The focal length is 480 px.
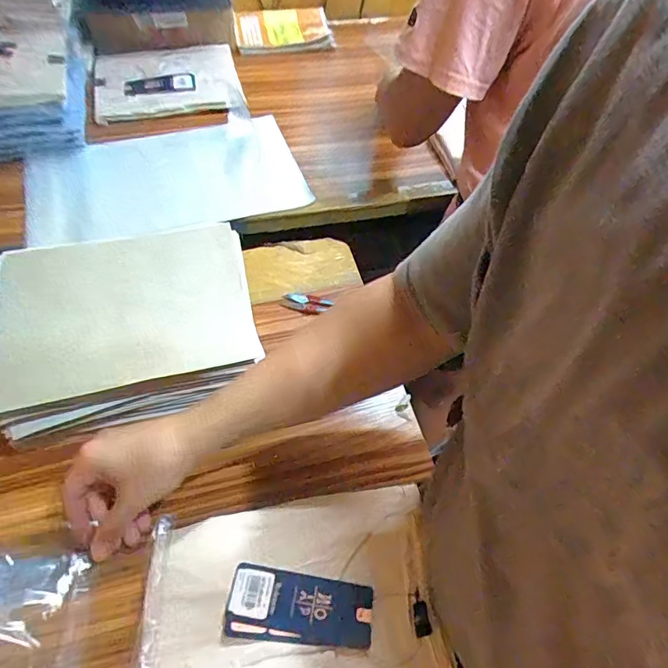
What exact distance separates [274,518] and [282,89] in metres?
0.79

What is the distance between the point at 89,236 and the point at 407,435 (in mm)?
546

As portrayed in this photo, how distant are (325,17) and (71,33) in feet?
1.77

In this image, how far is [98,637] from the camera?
0.41 m

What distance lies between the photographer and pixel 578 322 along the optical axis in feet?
0.72

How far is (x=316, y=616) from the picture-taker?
400mm

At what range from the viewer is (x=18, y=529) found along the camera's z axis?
1.486 ft

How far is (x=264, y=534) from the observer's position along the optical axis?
0.44m

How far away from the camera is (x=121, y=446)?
1.352 feet

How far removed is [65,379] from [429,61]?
1.645ft

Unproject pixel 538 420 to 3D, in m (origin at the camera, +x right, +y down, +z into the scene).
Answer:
(0.104, 0.044, 0.243)

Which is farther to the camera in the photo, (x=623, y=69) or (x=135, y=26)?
(x=135, y=26)

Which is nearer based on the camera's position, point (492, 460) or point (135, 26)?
point (492, 460)

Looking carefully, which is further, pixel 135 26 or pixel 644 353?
pixel 135 26

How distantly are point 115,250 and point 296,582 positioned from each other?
0.40 metres

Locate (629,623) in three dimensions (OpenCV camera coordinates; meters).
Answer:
(0.133, 0.130, 0.217)

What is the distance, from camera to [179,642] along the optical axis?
0.39m

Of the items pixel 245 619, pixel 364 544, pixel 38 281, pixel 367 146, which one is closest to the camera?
pixel 245 619

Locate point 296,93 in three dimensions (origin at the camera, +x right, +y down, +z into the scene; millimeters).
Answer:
(-72, -455, 908)

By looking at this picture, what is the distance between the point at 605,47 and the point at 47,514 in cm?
55.7

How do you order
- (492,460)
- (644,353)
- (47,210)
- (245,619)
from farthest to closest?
(47,210)
(245,619)
(492,460)
(644,353)

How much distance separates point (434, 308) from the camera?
392 mm

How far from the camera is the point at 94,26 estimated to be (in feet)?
2.63
